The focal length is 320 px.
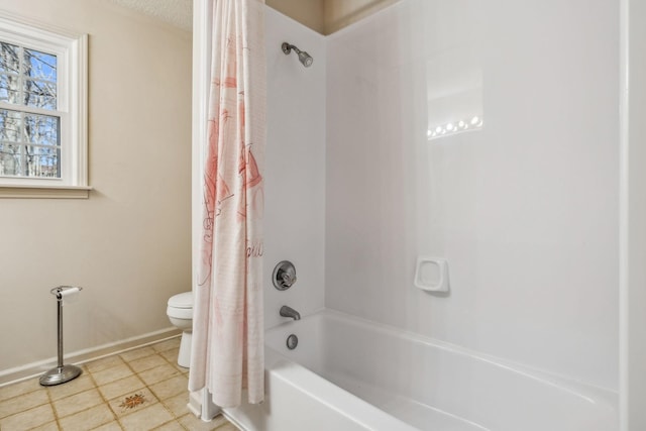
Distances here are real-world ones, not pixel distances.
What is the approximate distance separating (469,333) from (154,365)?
1932 millimetres

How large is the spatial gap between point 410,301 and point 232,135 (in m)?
1.19

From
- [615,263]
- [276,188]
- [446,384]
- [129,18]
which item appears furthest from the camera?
[129,18]

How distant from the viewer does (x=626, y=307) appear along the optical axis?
0.59m

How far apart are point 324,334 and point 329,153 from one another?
1.11m

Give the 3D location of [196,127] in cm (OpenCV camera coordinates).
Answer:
(-63, -44, 158)

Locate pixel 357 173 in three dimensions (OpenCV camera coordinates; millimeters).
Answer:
(205, -250, 1875)

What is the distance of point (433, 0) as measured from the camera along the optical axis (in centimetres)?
156

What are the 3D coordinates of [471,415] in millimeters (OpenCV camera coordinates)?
(647, 868, 1381)

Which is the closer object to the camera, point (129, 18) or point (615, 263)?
point (615, 263)

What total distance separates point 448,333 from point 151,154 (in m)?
2.35

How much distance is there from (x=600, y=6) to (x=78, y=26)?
2816 mm

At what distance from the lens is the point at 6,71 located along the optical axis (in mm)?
1987

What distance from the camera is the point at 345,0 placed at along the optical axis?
201 cm

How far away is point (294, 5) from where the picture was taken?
197 cm

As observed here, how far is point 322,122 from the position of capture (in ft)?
6.58

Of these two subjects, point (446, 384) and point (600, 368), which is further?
point (446, 384)

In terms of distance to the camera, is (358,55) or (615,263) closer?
(615,263)

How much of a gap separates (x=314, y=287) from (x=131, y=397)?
1.15 meters

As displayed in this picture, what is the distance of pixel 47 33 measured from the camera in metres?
2.00

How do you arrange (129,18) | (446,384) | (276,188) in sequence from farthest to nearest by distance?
1. (129,18)
2. (276,188)
3. (446,384)

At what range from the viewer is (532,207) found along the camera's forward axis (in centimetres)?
130

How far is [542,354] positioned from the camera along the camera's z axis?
1.28 metres
